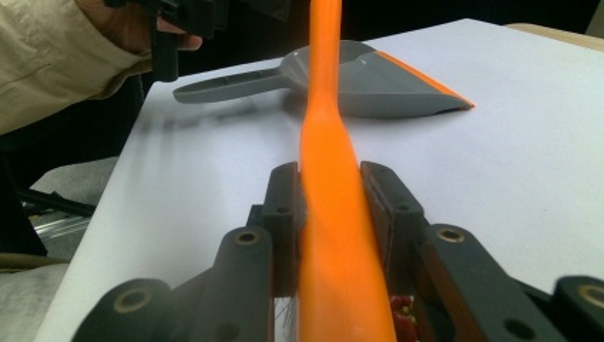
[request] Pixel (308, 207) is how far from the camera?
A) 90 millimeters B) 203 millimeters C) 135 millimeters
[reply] A
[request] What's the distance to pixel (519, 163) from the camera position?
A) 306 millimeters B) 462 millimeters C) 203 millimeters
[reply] C
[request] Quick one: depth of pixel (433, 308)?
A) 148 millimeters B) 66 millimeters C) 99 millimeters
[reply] B
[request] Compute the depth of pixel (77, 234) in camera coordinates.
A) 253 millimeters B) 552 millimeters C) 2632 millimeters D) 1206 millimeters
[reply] D
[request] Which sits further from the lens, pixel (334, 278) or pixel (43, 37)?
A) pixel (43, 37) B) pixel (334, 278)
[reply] A
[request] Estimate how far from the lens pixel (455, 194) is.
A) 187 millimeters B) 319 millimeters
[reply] A
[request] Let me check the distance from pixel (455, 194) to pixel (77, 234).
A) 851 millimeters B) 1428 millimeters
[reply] B
